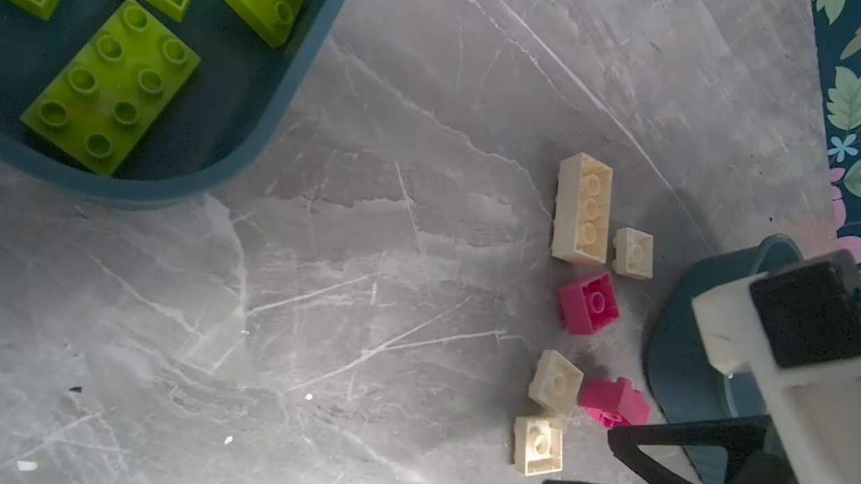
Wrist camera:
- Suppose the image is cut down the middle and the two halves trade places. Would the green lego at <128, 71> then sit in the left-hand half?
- no
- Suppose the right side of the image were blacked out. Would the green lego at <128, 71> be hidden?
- no
